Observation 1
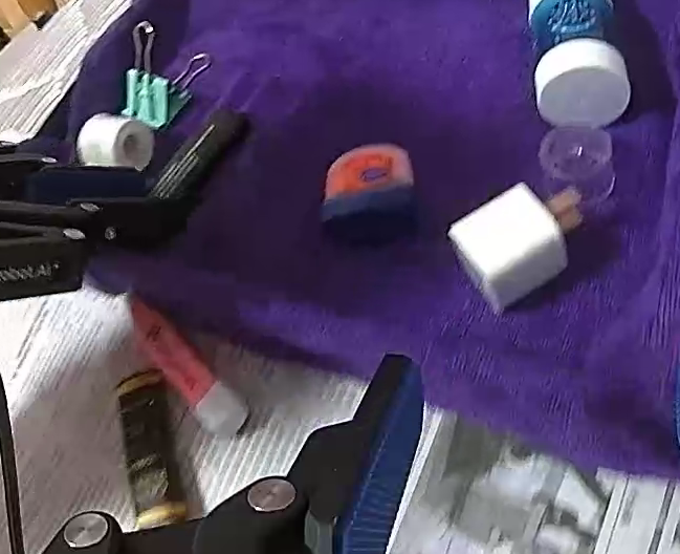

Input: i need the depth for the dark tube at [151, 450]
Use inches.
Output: about 9.3 inches
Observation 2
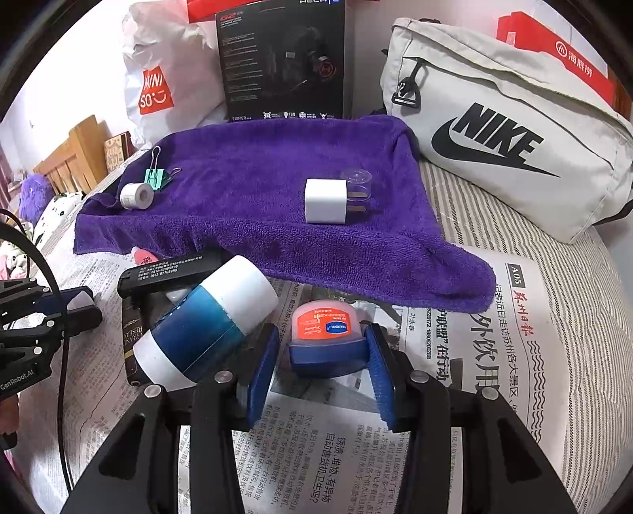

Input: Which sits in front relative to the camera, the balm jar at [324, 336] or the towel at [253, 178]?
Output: the balm jar
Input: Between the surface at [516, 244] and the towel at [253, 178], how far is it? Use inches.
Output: about 10.4 inches
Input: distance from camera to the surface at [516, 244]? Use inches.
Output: about 6.8 inches
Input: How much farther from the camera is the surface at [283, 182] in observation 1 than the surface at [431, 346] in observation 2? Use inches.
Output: 6.4 inches
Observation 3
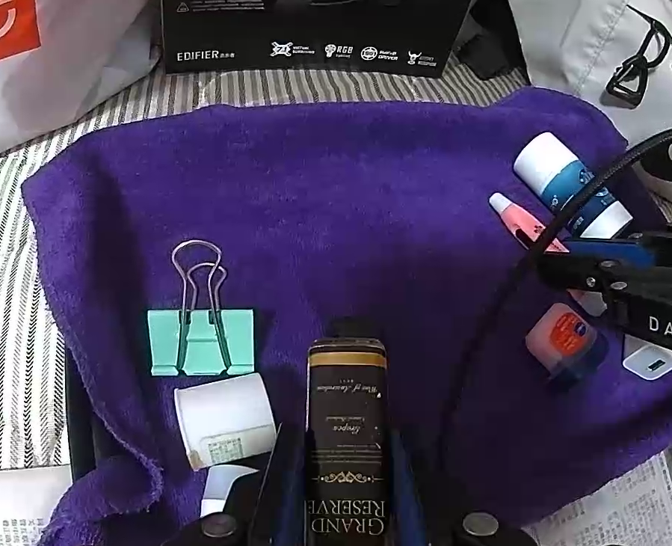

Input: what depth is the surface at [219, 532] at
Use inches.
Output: about 2.8 inches
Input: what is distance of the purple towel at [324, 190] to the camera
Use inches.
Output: about 9.4 inches
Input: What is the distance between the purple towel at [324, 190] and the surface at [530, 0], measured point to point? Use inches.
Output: about 9.7 inches
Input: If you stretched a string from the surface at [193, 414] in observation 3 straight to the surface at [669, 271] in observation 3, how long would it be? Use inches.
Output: about 7.6 inches
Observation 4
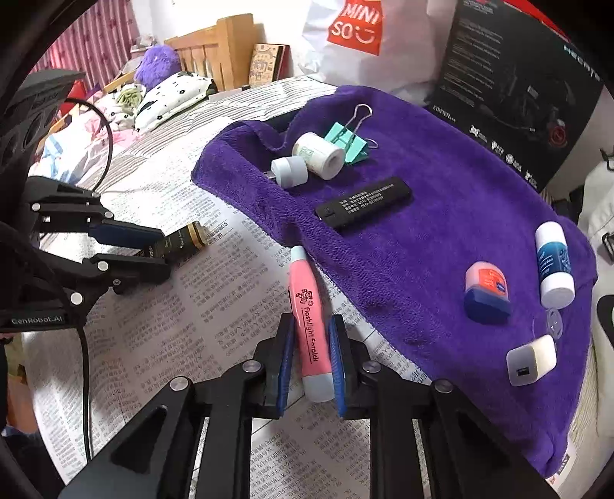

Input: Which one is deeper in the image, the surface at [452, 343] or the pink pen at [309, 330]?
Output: the pink pen at [309, 330]
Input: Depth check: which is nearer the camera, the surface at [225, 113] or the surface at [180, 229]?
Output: the surface at [180, 229]
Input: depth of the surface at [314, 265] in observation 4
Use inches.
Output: about 5.6 inches
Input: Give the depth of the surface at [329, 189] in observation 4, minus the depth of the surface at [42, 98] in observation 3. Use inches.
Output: -1.5 inches
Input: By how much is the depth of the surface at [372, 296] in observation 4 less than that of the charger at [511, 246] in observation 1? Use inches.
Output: 3.6 inches
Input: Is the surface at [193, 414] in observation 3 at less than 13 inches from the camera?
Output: yes
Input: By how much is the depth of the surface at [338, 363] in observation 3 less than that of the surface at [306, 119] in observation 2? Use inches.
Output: 5.2 inches
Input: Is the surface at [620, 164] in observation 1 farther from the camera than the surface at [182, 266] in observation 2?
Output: yes
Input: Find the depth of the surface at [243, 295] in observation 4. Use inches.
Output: about 5.3 inches
